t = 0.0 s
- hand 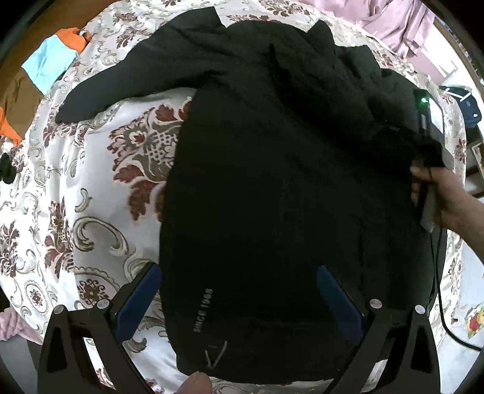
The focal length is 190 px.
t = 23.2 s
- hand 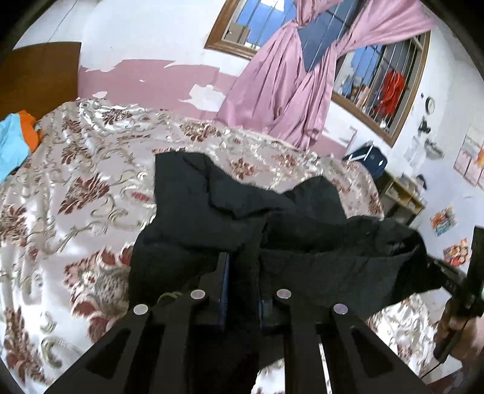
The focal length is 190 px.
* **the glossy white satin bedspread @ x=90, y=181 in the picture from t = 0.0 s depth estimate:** 14.9 centimeters
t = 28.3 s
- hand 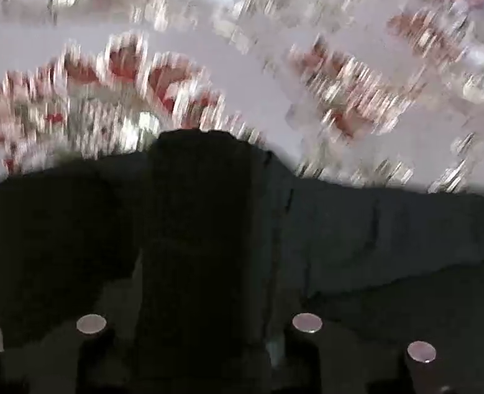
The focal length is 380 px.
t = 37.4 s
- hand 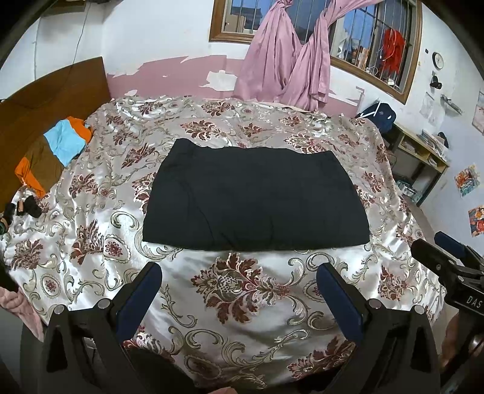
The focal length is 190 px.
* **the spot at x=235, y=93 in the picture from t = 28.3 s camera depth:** 25.8 centimeters
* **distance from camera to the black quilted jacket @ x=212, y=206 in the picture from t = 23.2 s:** 34.5 centimeters
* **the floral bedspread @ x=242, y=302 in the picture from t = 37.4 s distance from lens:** 32.9 centimeters
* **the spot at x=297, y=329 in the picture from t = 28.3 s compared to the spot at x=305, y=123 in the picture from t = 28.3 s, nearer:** the spot at x=297, y=329 in the picture from t = 28.3 s
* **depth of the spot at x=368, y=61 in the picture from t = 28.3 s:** 46.8 centimeters
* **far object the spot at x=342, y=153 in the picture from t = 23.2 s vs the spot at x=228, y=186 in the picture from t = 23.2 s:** the spot at x=342, y=153 in the picture from t = 23.2 s
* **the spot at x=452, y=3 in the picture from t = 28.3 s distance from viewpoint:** 79.0 centimeters
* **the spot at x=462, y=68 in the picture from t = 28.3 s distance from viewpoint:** 52.6 centimeters
